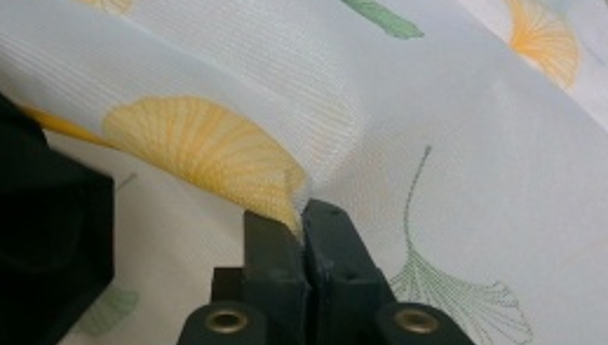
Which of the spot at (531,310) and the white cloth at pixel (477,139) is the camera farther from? the white cloth at pixel (477,139)
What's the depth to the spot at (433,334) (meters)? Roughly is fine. about 0.07 m
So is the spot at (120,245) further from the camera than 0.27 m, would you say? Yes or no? no
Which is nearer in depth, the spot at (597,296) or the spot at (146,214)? the spot at (146,214)
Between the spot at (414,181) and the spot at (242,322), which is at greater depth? the spot at (414,181)
